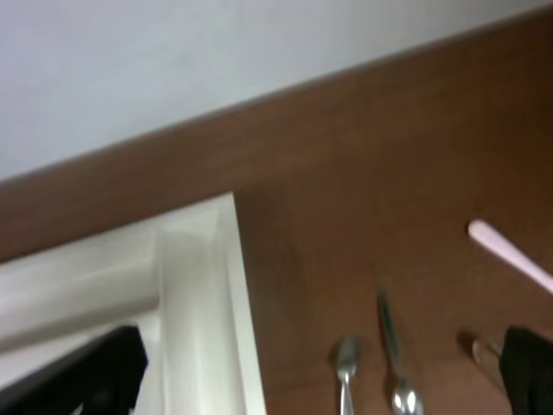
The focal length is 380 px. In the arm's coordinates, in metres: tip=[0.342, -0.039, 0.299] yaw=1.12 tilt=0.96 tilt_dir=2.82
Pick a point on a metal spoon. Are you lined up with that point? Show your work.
Metal spoon: at (348, 349)
Where the gripper would land, going straight down: (376, 398)
Error right in the image ≈ -0.024 m
Error up in the image ≈ 0.046 m
Image right, in the arm's axes = (cos(yaw), sin(yaw)) = (cos(1.12), sin(1.12)) = (0.436, 0.900)
Image up, in the arm's axes = (-sin(yaw), cos(yaw)) = (-0.900, 0.436)
Move = error right * image right + error up * image up = -0.024 * (0.436, 0.900) + 0.046 * (-0.900, 0.436) = (-0.052, -0.002) m
New position = tip + move = (0.342, -0.039) + (-0.052, -0.002) = (0.290, -0.041) m
Distance to move = sqrt((-0.052)^2 + (-0.002)^2) = 0.052 m
Lined up (within 0.02 m)? 0.052 >= 0.02, so no
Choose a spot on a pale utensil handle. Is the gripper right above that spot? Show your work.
Pale utensil handle: at (480, 231)
Where the gripper would land, going straight down: (376, 398)
Error right in the image ≈ 0.128 m
Error up in the image ≈ 0.165 m
Image right, in the arm's axes = (cos(yaw), sin(yaw)) = (cos(1.12), sin(1.12)) = (0.436, 0.900)
Image up, in the arm's axes = (-sin(yaw), cos(yaw)) = (-0.900, 0.436)
Move = error right * image right + error up * image up = 0.128 * (0.436, 0.900) + 0.165 * (-0.900, 0.436) = (-0.093, 0.187) m
New position = tip + move = (0.342, -0.039) + (-0.093, 0.187) = (0.249, 0.148) m
Distance to move = sqrt((-0.093)^2 + 0.187^2) = 0.209 m
Lined up (within 0.02 m)? 0.209 >= 0.02, so no
